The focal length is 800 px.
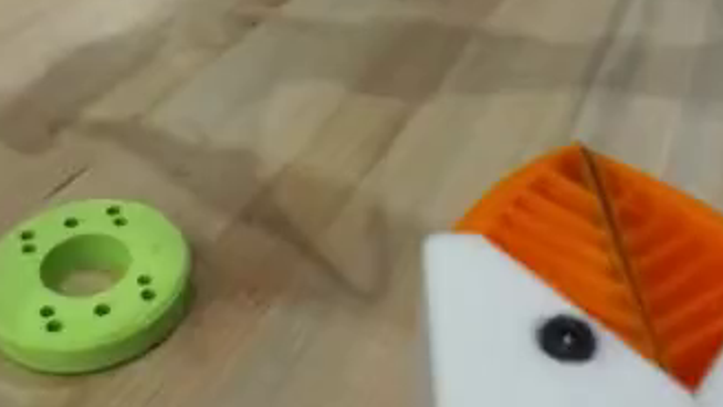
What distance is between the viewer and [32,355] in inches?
13.05

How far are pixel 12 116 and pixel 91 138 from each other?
0.053m

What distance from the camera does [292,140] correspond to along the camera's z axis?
1.516ft

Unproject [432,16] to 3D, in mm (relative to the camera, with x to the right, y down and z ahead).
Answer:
(52, -137, 579)

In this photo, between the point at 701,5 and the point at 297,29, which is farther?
the point at 701,5

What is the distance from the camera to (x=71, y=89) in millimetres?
490

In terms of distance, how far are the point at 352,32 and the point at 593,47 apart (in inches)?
6.70

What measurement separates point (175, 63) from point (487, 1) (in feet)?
0.784

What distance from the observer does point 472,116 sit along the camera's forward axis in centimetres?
48.9

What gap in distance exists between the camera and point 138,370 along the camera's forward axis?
0.343 meters

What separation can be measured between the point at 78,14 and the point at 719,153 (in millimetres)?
431

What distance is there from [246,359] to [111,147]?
16.8cm

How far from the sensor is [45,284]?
0.359 m

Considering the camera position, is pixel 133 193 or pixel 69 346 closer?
pixel 69 346

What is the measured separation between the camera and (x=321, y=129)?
472 mm

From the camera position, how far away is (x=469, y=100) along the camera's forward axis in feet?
1.642

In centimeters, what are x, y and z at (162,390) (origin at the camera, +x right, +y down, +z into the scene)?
(-8.1, 7.5, 33.7)

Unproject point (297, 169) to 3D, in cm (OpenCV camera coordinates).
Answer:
(-3.5, -1.9, 44.4)

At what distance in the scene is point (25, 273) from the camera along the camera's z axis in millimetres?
354

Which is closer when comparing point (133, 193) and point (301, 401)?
point (301, 401)

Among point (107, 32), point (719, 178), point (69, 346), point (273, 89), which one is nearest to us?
point (69, 346)

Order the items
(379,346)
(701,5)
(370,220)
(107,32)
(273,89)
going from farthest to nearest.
(701,5)
(107,32)
(273,89)
(370,220)
(379,346)

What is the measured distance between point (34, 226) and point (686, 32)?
46.0 cm
